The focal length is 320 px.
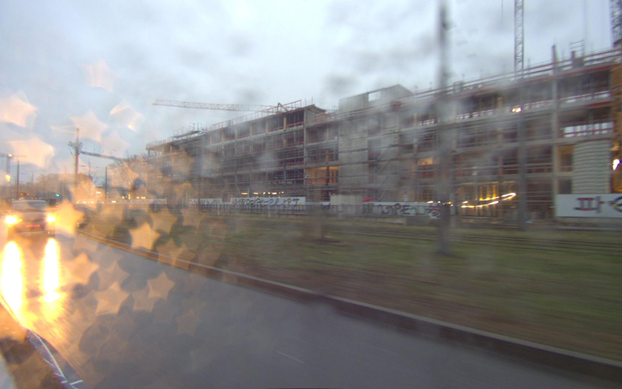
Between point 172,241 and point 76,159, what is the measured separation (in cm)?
3286

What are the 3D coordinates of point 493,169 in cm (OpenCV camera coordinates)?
(2345, -295, 4046)

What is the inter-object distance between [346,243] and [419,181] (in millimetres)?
37377

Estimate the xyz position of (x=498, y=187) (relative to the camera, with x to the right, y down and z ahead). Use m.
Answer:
(28.15, -0.91, 47.44)

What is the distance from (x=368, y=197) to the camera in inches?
1964

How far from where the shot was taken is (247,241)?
464 inches

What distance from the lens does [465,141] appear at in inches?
1967

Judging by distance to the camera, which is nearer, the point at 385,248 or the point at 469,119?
the point at 385,248

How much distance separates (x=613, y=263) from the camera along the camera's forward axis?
27.2 ft

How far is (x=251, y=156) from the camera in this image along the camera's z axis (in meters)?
71.7

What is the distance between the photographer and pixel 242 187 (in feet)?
237

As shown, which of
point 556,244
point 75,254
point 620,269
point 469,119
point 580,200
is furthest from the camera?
point 469,119

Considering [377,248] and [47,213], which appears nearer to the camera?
[377,248]

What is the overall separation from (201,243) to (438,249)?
7531mm

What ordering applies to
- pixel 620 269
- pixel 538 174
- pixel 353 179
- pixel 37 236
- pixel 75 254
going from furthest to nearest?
pixel 353 179, pixel 538 174, pixel 37 236, pixel 75 254, pixel 620 269

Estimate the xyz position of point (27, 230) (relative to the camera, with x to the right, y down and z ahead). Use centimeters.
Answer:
(-1299, 170, 1506)

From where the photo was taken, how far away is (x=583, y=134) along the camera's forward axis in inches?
1365

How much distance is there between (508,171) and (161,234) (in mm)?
44708

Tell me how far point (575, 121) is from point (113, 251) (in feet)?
161

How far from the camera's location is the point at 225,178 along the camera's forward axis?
7965cm

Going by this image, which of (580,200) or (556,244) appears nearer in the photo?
(556,244)

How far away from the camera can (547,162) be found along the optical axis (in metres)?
35.4

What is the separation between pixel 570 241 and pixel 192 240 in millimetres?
15726
